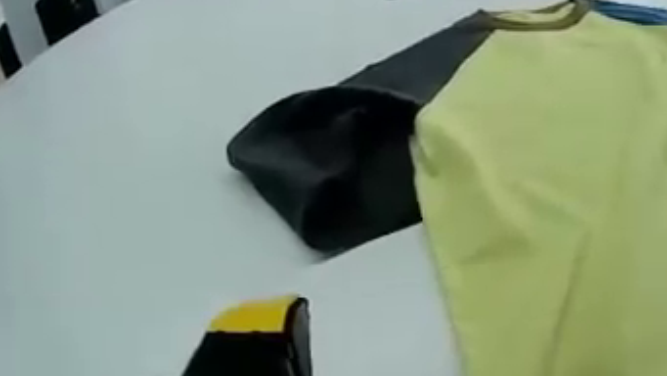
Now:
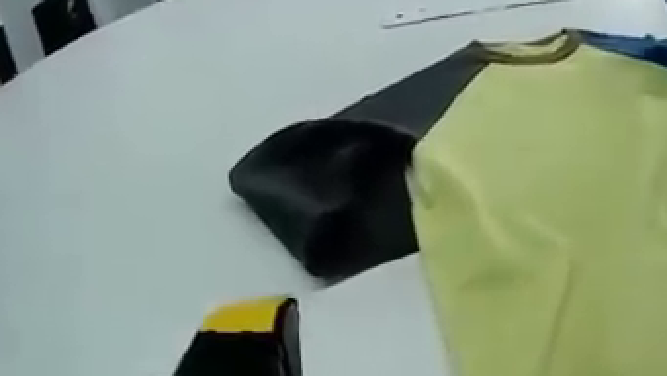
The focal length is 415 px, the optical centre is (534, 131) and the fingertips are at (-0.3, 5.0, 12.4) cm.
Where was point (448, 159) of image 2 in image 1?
[453, 126]
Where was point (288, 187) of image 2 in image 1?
[287, 156]
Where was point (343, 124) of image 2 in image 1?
[346, 92]
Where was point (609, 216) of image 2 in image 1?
[620, 182]
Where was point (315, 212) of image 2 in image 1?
[314, 181]
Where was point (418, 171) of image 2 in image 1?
[421, 138]
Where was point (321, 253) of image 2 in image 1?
[319, 224]
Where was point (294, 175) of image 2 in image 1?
[293, 144]
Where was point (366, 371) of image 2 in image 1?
[368, 349]
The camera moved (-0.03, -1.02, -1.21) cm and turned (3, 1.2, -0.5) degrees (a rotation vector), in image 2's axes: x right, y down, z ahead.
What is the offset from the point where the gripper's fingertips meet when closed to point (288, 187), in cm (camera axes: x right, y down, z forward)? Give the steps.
Same point in image 1: (287, 156)
Lens distortion: too large to triangulate
Estimated depth ≈ 25.9 cm
Right of the camera ≈ -17.8 cm
Down from the camera ≈ 4.0 cm
Offset = (right, down, depth) - fingertips = (-17.8, 4.0, 25.9) - (-0.3, 5.0, 12.4) = (-17.5, -1.0, 13.5) cm
If I closed now, would that point be between the fingertips? no
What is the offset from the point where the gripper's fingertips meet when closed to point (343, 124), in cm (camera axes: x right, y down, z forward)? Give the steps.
Same point in image 1: (346, 92)
Lens distortion: too large to triangulate
Estimated depth ≈ 30.1 cm
Right of the camera ≈ -15.1 cm
Down from the camera ≈ -0.5 cm
Offset = (right, down, depth) - fingertips = (-15.1, -0.5, 30.1) - (-0.3, 5.0, 12.4) = (-14.8, -5.5, 17.7) cm
If I closed now, would that point be between the fingertips? no
